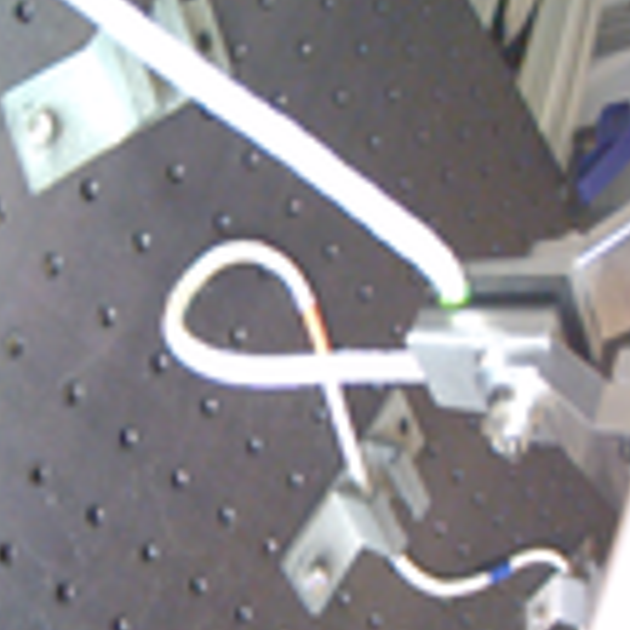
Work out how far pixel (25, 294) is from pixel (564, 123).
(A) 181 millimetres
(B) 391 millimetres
(B)
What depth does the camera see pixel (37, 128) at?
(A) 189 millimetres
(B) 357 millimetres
(A)
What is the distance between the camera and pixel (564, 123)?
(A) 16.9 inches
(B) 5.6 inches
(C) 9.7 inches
(A)
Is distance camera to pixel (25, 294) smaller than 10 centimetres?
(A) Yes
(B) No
(B)
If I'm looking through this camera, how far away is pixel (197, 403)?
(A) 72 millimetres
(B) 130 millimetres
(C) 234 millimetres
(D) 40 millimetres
(C)
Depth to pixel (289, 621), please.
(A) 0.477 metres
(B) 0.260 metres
(B)
